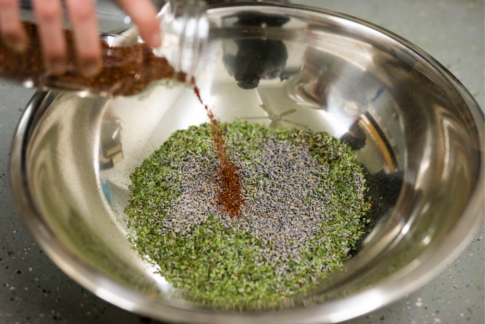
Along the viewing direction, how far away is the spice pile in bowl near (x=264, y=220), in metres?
It's roughly 0.485 m from the lens.
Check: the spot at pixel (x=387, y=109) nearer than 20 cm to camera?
no
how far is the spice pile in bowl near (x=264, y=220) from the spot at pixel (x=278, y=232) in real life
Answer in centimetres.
That's roughly 1.7 cm.
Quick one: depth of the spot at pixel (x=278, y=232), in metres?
0.477 m from the camera.
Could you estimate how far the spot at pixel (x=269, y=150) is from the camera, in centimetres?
Depth: 54.2 cm.
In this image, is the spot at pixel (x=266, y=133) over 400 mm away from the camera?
yes
